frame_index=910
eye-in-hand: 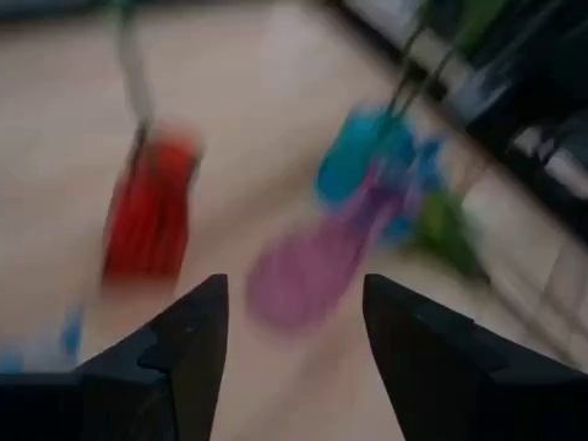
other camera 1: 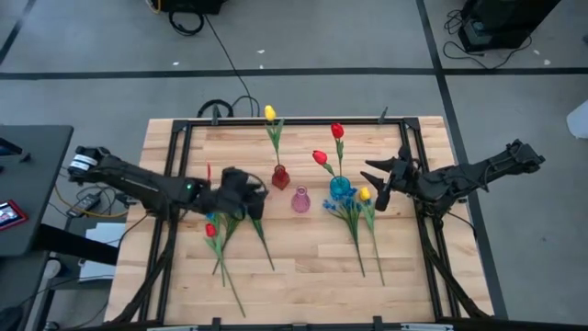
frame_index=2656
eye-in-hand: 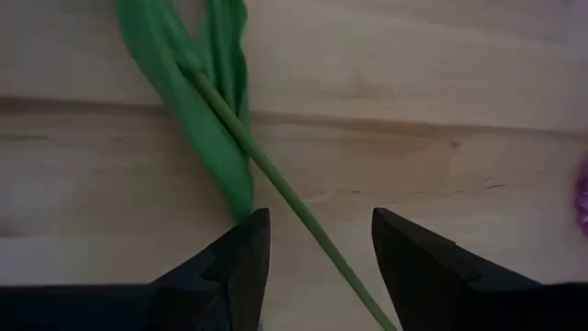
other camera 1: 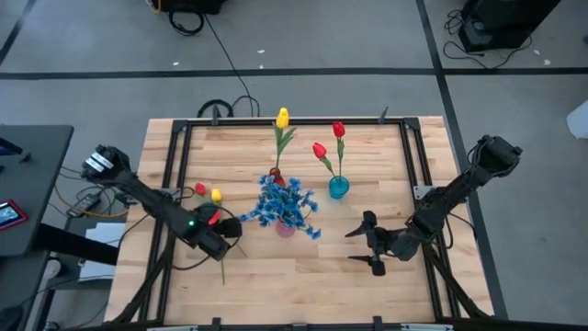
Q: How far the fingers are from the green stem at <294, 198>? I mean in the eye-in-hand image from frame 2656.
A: 2.3 centimeters
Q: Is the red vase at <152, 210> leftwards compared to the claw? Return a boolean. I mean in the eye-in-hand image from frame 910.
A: true
